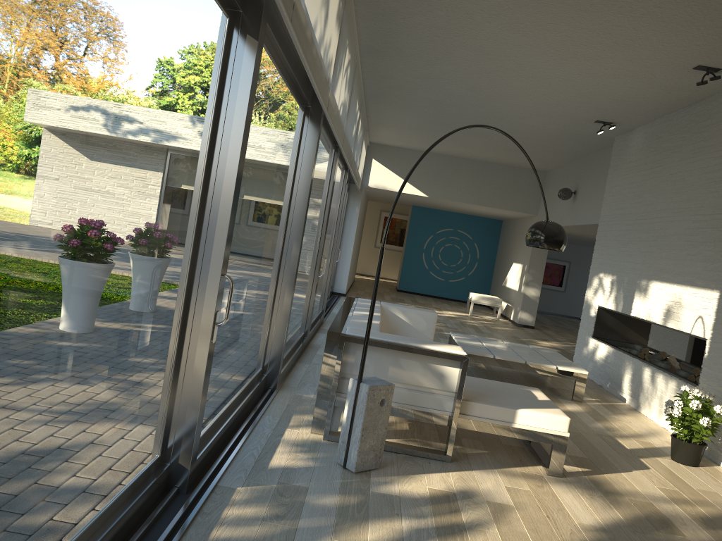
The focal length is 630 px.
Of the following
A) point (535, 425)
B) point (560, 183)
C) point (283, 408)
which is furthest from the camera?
point (560, 183)

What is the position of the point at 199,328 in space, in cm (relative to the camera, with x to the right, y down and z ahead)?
(-71, 29, 274)

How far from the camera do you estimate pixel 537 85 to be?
637 centimetres

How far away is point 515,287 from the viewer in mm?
12935

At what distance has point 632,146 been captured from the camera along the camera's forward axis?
24.5 ft

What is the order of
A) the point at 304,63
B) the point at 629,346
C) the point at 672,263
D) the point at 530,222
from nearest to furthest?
the point at 304,63 → the point at 672,263 → the point at 629,346 → the point at 530,222

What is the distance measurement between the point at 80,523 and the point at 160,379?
669mm

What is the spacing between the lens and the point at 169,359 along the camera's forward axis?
264cm

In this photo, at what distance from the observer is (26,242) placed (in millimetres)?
1416

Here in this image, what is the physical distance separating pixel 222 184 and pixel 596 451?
3359 millimetres

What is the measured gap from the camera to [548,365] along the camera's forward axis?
6.08m

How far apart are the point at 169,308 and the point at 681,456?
12.7ft

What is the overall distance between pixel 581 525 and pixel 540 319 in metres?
12.0

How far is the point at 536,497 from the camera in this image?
11.1ft

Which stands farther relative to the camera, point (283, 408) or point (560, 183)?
point (560, 183)

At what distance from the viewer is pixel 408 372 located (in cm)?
379

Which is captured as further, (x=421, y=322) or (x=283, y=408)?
(x=421, y=322)

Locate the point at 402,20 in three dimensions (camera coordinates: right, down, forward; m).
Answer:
(0.34, -2.00, 5.17)

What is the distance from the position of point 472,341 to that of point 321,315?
2302 millimetres

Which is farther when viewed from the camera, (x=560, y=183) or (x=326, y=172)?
(x=560, y=183)

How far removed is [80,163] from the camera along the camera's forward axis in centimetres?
160

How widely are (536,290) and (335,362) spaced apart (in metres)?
9.12

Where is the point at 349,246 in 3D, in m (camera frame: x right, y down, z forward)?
(-0.23, -0.32, 12.25)
